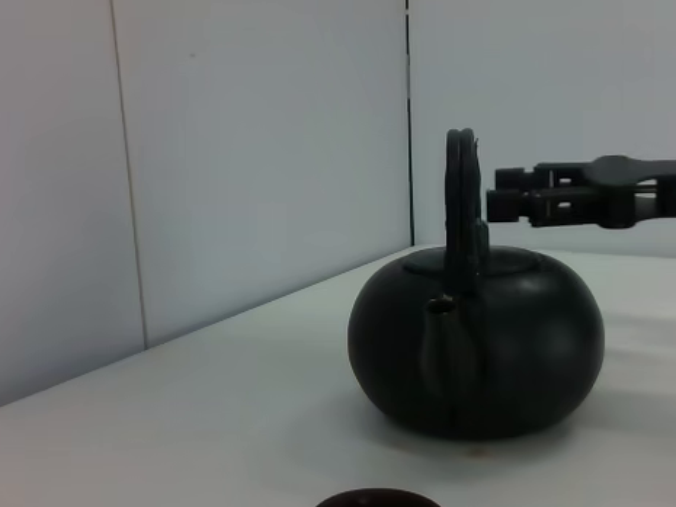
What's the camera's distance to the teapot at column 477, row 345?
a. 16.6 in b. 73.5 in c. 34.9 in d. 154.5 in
a.
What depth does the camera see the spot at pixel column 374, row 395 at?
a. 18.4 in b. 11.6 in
a.
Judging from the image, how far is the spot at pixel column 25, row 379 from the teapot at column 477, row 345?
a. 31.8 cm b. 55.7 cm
a.
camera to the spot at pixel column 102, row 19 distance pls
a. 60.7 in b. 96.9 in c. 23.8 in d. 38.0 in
c.
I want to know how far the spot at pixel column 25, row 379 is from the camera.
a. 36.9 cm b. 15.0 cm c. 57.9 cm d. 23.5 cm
c.
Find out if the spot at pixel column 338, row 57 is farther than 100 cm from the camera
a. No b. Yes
a.
